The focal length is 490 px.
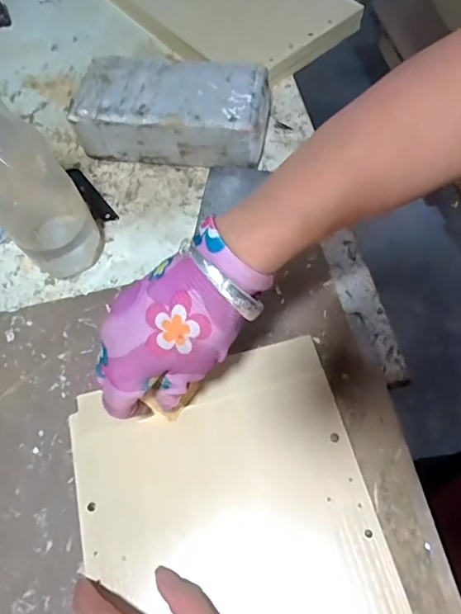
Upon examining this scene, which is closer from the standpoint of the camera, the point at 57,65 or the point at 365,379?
the point at 365,379

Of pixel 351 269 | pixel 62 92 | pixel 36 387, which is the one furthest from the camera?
pixel 62 92

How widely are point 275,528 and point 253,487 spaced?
0.03m

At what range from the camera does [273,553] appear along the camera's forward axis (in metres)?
0.33

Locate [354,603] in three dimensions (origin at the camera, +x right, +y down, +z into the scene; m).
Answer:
(0.079, 0.188, 0.308)

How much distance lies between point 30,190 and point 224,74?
10.21 inches

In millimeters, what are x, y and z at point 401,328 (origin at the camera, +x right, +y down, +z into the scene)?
(492, 63, 1394)

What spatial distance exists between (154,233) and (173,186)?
0.07 meters

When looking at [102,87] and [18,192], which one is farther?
[102,87]

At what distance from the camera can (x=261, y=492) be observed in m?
0.34

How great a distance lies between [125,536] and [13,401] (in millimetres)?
172

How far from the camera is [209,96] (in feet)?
1.69

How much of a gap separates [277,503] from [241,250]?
0.596 feet

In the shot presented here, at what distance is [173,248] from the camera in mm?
511

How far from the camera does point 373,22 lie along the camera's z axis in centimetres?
190.9

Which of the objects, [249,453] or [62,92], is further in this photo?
[62,92]

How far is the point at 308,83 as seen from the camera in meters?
1.86

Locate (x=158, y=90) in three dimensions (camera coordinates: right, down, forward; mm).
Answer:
(-79, -236, 529)

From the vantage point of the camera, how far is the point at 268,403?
363 mm

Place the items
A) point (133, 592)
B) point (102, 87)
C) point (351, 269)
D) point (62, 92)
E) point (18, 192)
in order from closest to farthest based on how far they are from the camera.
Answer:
point (133, 592), point (18, 192), point (351, 269), point (102, 87), point (62, 92)

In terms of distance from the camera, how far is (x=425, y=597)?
341mm

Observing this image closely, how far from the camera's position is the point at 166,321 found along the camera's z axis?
277mm

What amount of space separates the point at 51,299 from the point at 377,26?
1947 millimetres
